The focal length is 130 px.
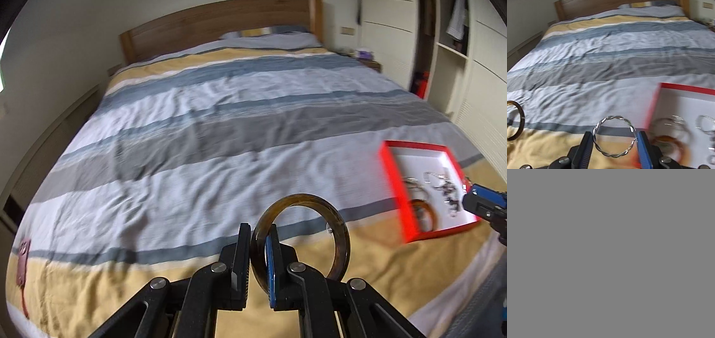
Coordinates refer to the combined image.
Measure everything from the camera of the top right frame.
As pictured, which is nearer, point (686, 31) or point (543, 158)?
point (543, 158)

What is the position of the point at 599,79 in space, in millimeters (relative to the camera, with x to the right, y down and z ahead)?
(-39, -16, 457)

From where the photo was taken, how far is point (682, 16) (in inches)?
46.19

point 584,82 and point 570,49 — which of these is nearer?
point 584,82

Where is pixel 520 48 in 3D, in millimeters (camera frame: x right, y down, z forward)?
(-1318, -565, 1588)

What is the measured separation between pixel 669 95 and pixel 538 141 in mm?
361

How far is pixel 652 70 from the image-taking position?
1.424ft

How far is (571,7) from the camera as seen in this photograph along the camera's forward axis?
167.0 cm

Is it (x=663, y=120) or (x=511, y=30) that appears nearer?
(x=663, y=120)

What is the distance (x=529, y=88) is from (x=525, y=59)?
647mm

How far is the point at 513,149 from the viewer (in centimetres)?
27.1

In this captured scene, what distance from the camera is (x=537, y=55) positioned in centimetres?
96.7

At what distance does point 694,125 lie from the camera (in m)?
0.24

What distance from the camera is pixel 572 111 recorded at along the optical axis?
357mm

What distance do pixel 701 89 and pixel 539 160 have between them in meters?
0.41

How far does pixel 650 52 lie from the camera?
1.842ft

